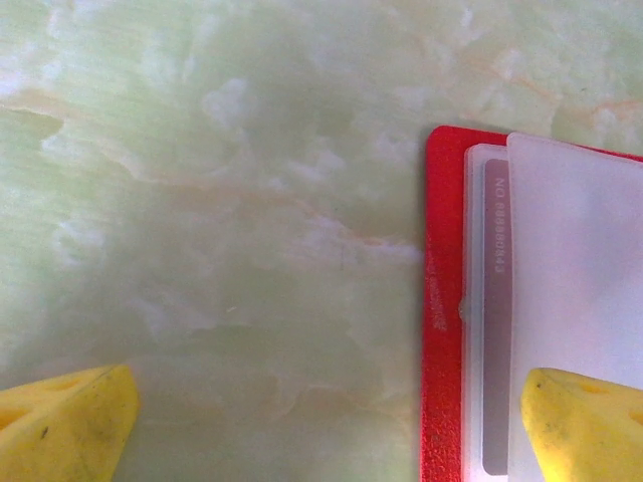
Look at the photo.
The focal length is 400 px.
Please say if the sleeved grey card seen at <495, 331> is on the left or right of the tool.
Right.
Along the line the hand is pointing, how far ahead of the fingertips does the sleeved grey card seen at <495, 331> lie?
1.9cm.
